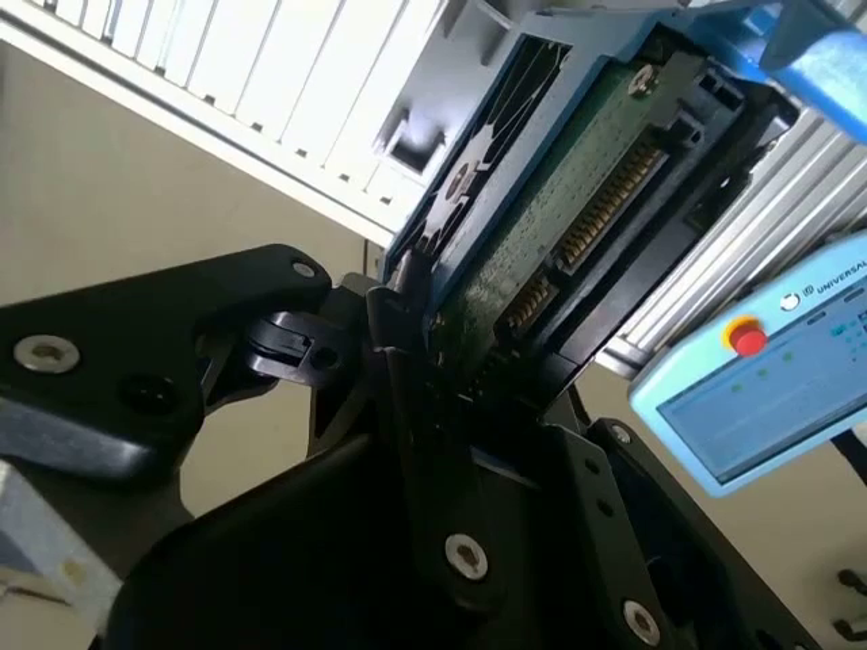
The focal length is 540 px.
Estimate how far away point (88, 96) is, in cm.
117.8
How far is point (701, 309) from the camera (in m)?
0.529
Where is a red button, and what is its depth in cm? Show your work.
Location: (748, 339)
Opposite edges: (734, 349), (762, 330)
Span in pixels = √((762 − 734)² + (349 − 330)²) = 34 px
True span ≈ 2.9 cm
Depth = focal length × true span / span in pixels = 540 × 2.9 / 34 = 46.1 cm
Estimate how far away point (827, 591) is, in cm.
210.7
